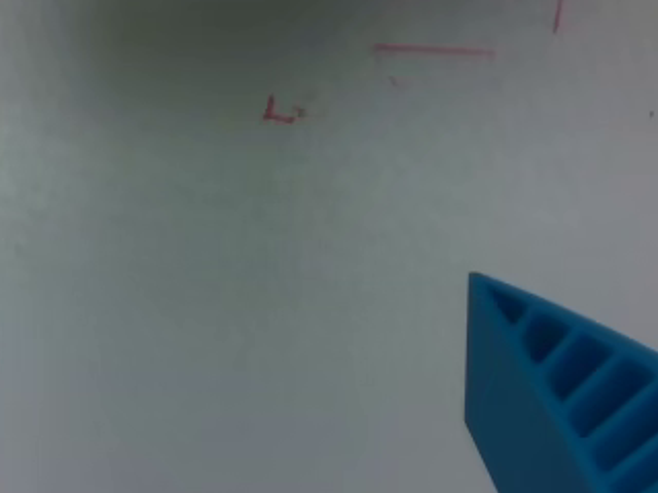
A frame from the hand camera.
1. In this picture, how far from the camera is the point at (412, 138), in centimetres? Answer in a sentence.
From the viewpoint of this photo, the point at (412, 138) is 36.4 cm away.
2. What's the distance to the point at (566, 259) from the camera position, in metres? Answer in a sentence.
The point at (566, 259) appears at a camera distance of 0.388 m.
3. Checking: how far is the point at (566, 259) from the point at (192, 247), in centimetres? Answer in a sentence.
distance from the point at (566, 259) to the point at (192, 247) is roughly 11.4 cm
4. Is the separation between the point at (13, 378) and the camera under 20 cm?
no
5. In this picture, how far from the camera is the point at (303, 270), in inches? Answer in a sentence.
Measured from the camera, the point at (303, 270) is 15.0 in away.
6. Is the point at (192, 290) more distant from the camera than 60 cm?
no
